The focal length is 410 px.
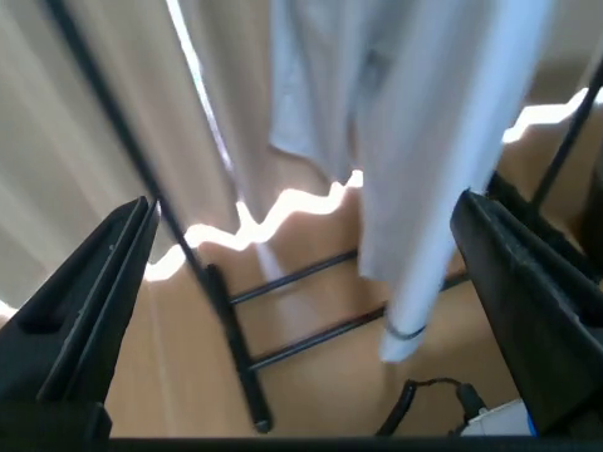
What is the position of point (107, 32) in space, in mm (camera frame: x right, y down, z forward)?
(-268, -269, 543)

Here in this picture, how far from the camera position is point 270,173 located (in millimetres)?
844

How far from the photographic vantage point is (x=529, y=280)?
0.104 m

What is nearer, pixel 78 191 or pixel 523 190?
pixel 78 191

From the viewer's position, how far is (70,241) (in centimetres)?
79.6

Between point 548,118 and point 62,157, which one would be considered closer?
point 62,157

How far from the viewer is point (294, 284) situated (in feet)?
2.923

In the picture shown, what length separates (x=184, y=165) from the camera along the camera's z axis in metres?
0.748

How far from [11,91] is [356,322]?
0.703 m

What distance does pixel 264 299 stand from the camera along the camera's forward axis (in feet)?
2.872

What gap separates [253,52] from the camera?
25.02 inches

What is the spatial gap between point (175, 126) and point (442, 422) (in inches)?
27.17

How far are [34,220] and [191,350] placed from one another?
0.393m

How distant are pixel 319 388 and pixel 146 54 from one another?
2.097ft

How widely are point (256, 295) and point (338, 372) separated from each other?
0.234 meters

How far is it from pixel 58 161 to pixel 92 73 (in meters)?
0.347

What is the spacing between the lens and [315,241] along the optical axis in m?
0.948

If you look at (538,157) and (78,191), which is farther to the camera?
(538,157)

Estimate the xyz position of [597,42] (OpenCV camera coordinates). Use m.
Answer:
(0.605, -0.378, 0.867)

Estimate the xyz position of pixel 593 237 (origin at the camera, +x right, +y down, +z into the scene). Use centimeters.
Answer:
(61.2, 2.5, 88.8)

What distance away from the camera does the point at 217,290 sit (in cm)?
88.9
